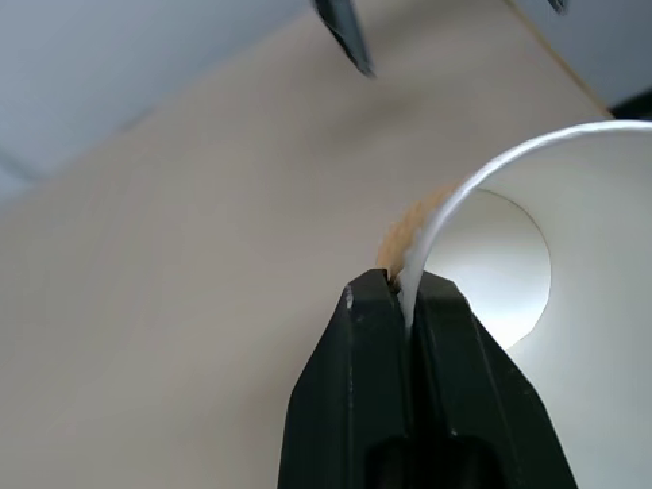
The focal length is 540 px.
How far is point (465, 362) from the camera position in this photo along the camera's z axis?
2.56 inches

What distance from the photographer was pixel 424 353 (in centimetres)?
6.7

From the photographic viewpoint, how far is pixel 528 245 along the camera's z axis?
0.148m

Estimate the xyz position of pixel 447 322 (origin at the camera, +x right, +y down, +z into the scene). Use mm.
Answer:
(16, 10, 70)

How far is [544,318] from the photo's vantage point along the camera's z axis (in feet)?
0.496

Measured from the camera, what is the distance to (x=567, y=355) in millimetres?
142

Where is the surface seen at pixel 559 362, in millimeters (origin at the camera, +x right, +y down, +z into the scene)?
(64, 32, 143)

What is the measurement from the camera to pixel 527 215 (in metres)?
0.146

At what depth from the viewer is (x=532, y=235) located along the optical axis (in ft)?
0.483

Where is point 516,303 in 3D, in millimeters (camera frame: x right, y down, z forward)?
(55, 17, 152)

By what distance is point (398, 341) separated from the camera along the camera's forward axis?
0.223 feet

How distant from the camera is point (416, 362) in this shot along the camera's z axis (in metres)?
0.069
